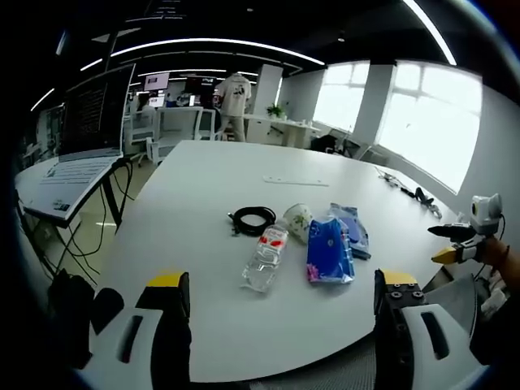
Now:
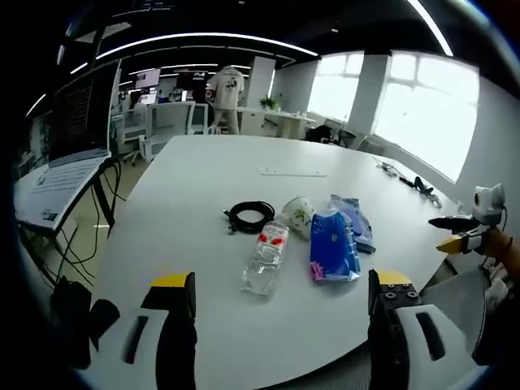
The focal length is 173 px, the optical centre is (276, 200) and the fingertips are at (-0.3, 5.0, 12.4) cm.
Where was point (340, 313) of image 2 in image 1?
[333, 312]
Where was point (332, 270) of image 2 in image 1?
[327, 272]
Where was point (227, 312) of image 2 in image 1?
[227, 306]
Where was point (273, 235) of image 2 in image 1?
[273, 237]
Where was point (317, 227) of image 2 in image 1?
[314, 232]
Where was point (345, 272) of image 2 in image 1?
[339, 275]
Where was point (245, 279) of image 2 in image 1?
[245, 276]
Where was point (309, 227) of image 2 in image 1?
[307, 232]
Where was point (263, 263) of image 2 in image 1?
[263, 262]
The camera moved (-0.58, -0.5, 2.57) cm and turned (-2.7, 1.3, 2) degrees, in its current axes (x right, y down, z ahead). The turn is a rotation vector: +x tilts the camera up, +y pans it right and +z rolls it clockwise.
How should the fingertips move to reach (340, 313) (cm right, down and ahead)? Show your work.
In image 1: (333, 312)
Lens distortion: noticeable, but triangulation still works here
Without the rotation = (333, 312) rotated by (2.7, -1.3, -2) degrees = (331, 298)
Disparity in y = 298 - 313 = -15 px
Pixels from centre = 298 - 200 = 98 px
Depth = (focal length * move down - pixels from centre * move ahead) / disparity = (173 * (-0.5) - 98 * 2.57) / (-15) = (-86.5 - 251.86) / (-15) = -338.36 / (-15) = 22.6 cm
Right of the camera ~ 10.4 cm
Down from the camera ~ 18.6 cm
Offset = (right, down, depth) - fingertips = (10.4, 18.6, 22.6) - (-0.3, 5.0, 12.4) = (10.7, 13.6, 10.2) cm
Between the fingers? no
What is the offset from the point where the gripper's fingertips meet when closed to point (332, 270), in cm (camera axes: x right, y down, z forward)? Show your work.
In image 1: (327, 272)
Lens distortion: too large to triangulate
Estimated depth ~ 27.6 cm
Right of the camera ~ 9.9 cm
Down from the camera ~ 12.3 cm
Offset = (right, down, depth) - fingertips = (9.9, 12.3, 27.6) - (-0.3, 5.0, 12.4) = (10.2, 7.3, 15.2) cm
Between the fingers? no
